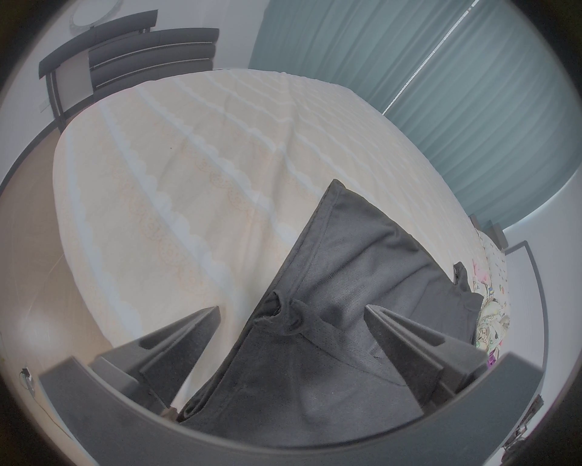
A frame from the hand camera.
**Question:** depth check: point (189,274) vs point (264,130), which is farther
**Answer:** Point (264,130)

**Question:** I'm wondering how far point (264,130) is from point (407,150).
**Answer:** Around 708mm

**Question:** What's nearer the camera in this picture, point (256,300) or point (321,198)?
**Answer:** Point (256,300)

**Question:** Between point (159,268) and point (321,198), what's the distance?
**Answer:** Around 183mm

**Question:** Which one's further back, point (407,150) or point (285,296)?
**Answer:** Point (407,150)

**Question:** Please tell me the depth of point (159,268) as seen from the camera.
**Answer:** Around 98mm

